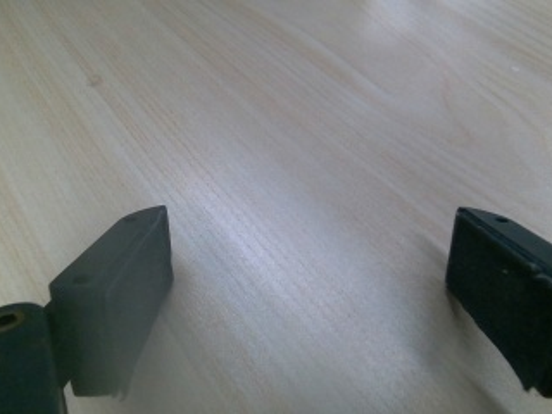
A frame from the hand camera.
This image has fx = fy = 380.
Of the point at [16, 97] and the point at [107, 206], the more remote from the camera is the point at [16, 97].
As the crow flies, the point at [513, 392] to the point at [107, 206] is 12 centimeters.
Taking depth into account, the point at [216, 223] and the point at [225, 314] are 3 centimeters apart.
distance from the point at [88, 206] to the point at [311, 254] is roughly 7 centimeters
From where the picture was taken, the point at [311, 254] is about 11 centimeters away.
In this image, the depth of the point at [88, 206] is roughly 12 centimeters.
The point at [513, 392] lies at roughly 9 centimeters from the camera.
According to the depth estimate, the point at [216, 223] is 11 centimeters from the camera.
